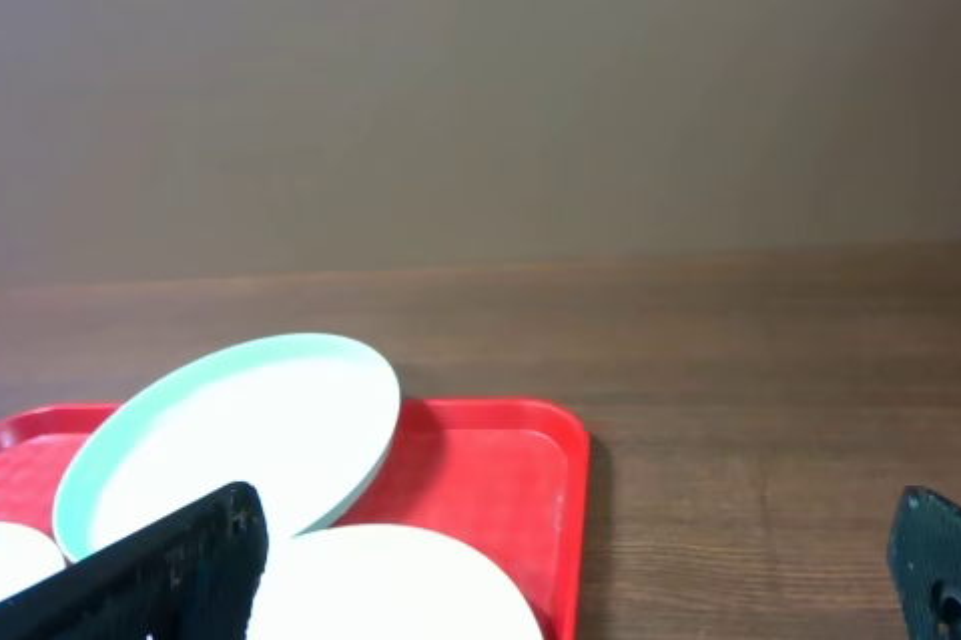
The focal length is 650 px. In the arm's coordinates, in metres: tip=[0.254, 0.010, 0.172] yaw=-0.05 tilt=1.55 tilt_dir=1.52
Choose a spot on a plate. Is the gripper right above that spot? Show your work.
Plate: pixel (273, 412)
Where the gripper would land: below the picture
Error right in the picture ≈ -0.211 m
Error up in the picture ≈ 0.269 m
Picture right, in the arm's axes = (cos(yaw), sin(yaw)) = (cos(-0.05), sin(-0.05)) = (0.999, -0.050)
Picture up, in the arm's axes = (-sin(yaw), cos(yaw)) = (0.050, 0.999)
Move = error right × picture right + error up × picture up = -0.211 × (0.999, -0.050) + 0.269 × (0.050, 0.999) = (-0.197, 0.279) m
Target = tip + move = (0.254, 0.010) + (-0.197, 0.279) = (0.057, 0.289) m
Length of the move = √((-0.197)² + 0.279²) = 0.342 m
Lined up (within 0.02 m)? 0.342 ≥ 0.02, so no
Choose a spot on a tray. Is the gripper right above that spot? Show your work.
Tray: pixel (484, 476)
Where the gripper would land: below the picture
Error right in the picture ≈ -0.067 m
Error up in the picture ≈ 0.210 m
Picture right, in the arm's axes = (cos(yaw), sin(yaw)) = (cos(-0.05), sin(-0.05)) = (0.999, -0.050)
Picture up, in the arm's axes = (-sin(yaw), cos(yaw)) = (0.050, 0.999)
Move = error right × picture right + error up × picture up = -0.067 × (0.999, -0.050) + 0.210 × (0.050, 0.999) = (-0.056, 0.213) m
Target = tip + move = (0.254, 0.010) + (-0.056, 0.213) = (0.198, 0.223) m
Length of the move = √((-0.056)² + 0.213²) = 0.220 m
Lined up (within 0.02 m)? 0.220 ≥ 0.02, so no
